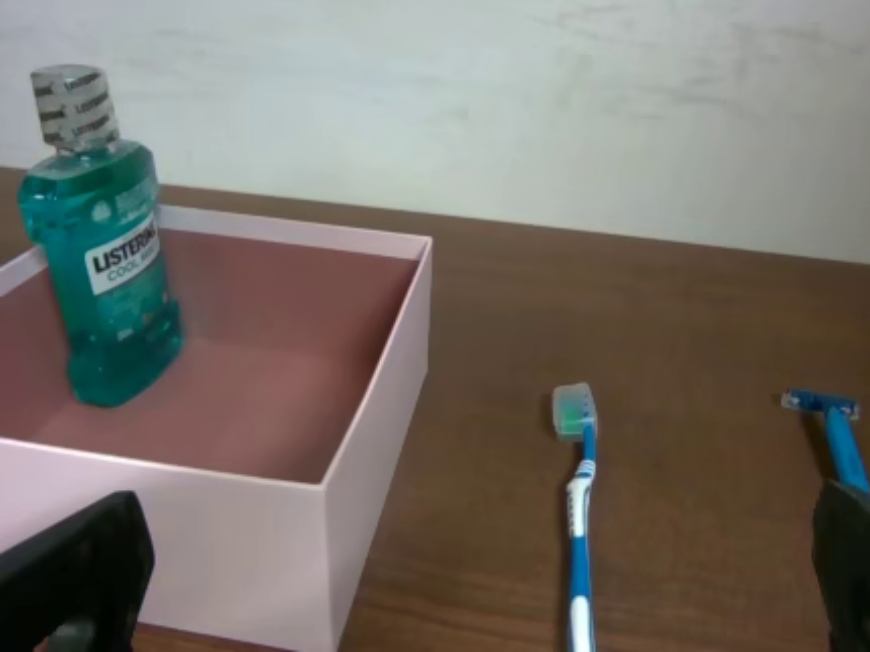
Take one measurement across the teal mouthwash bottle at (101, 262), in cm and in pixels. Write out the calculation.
Physical size ≈ 17.7 cm
Edges: (63, 66), (129, 399)
Apparent size = sqrt((129 - 63)^2 + (399 - 66)^2) = 339 px
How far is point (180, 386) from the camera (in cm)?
38.5
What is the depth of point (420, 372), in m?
0.387
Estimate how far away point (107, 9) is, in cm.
58.4
